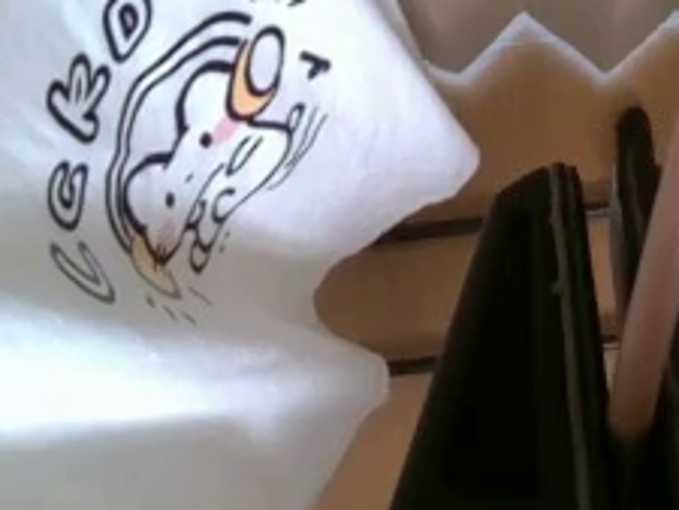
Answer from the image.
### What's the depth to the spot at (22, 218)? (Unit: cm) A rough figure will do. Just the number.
37

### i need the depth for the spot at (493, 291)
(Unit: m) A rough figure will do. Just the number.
0.11

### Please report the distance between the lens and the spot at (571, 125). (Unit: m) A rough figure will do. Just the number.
1.21

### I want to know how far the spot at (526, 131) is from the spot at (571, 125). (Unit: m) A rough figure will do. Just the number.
0.06

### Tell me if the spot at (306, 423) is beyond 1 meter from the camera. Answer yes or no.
no

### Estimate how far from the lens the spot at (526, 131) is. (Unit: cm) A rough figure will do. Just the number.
122

